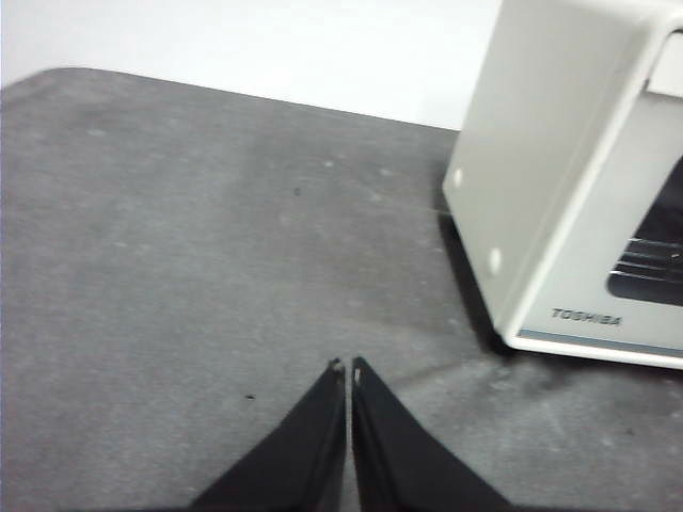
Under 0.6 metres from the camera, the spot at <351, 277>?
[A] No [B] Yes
[B] Yes
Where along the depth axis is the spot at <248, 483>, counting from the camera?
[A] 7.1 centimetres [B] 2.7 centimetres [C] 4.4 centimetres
[A] 7.1 centimetres
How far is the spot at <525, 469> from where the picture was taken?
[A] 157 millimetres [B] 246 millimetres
[B] 246 millimetres
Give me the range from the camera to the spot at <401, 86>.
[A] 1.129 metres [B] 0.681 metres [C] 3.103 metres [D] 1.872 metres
[B] 0.681 metres
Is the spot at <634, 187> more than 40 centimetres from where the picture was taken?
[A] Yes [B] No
[B] No
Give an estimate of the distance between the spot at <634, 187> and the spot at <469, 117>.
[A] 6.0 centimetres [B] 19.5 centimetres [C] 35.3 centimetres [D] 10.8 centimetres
[B] 19.5 centimetres
